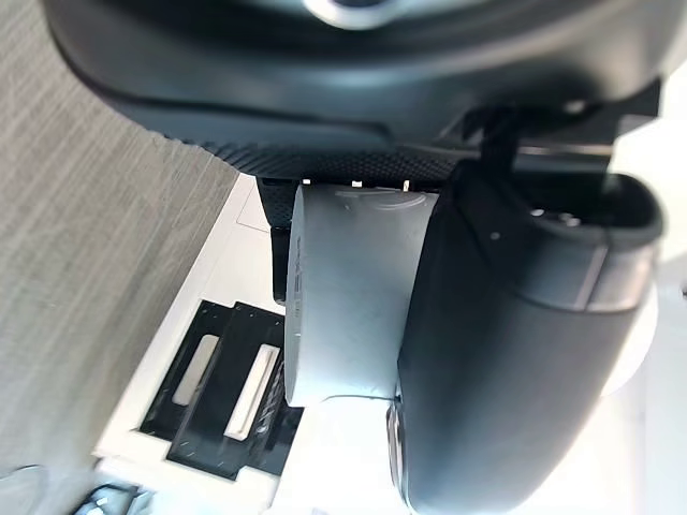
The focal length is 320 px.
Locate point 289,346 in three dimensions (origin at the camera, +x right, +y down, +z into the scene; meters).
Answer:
(-0.019, 0.020, 0.088)

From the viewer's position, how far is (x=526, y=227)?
0.043 metres

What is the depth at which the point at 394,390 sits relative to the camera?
0.242ft

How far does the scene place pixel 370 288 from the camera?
73 mm

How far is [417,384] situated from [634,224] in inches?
1.73

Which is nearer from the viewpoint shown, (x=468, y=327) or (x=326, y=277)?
(x=468, y=327)

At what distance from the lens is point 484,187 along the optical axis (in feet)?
0.157

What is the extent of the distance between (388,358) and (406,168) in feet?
0.154

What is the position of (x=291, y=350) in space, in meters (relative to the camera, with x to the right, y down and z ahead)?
(-0.018, 0.021, 0.086)

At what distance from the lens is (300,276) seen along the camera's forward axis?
0.246 ft

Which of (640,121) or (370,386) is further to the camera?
(370,386)

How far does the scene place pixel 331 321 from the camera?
0.238 feet

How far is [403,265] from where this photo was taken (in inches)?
2.90

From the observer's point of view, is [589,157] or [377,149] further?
[377,149]

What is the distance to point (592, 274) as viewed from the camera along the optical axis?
42mm

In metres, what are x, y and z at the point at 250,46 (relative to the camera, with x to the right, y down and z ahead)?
(-0.014, -0.029, 0.041)

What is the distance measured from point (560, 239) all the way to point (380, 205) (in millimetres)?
48

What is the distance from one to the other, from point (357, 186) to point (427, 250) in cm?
3.6

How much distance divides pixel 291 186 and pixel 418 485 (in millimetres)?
91

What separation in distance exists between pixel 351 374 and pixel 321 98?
0.185ft

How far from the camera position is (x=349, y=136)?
0.053 meters
